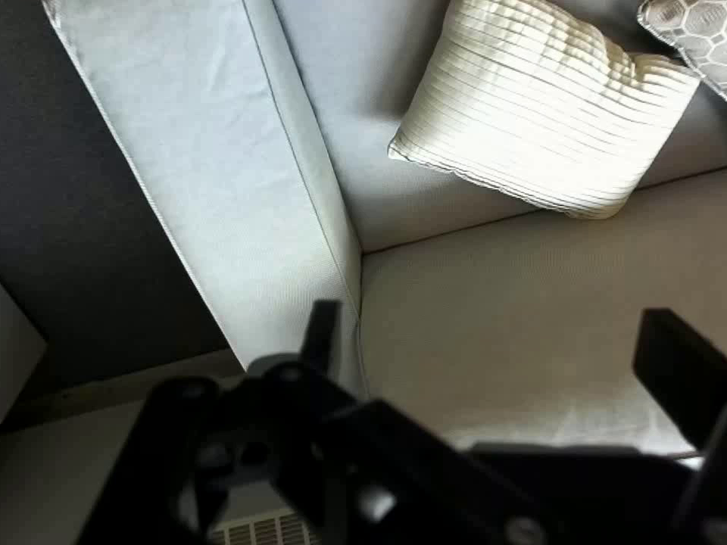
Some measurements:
what depth is the spot at (73, 144) at Answer: around 4.2 feet
Tell me the distance from the camera to the spot at (52, 216). Answer: around 4.5 feet
What is the distance between the camera and the spot at (2, 280)? Answer: around 4.8 feet
Could you check which is nearer to the camera, the spot at (57, 182) or the spot at (166, 328)? Answer: the spot at (57, 182)
Tell me the distance from the camera to the spot at (103, 345). Answer: around 5.3 feet
